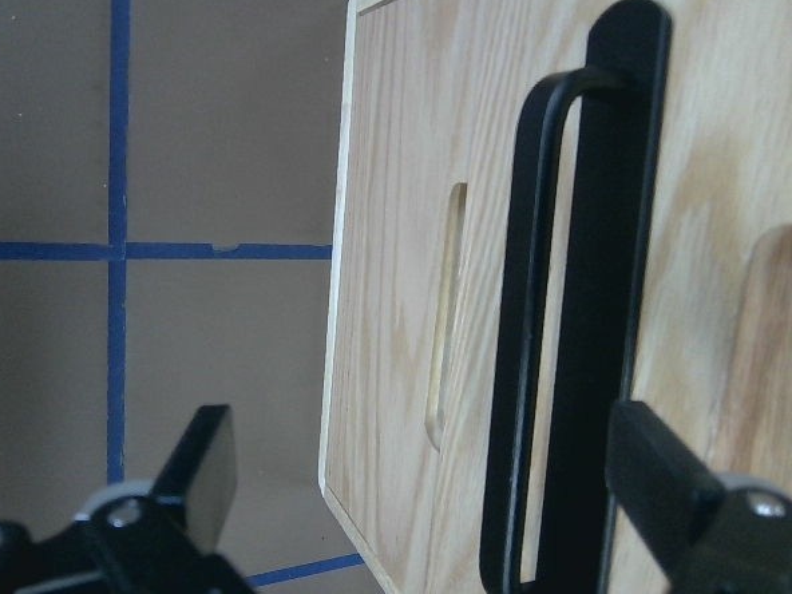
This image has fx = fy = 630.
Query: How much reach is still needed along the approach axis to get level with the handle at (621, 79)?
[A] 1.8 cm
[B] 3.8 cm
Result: [B]
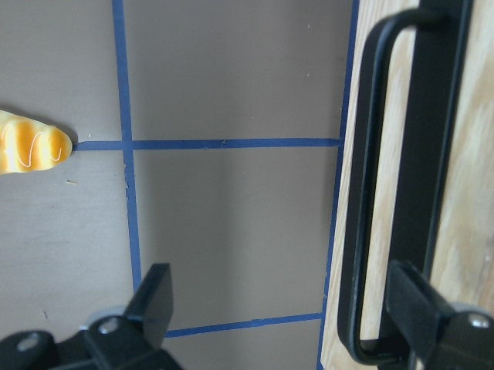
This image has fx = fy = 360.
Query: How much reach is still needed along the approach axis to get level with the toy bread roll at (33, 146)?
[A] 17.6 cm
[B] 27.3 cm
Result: [A]
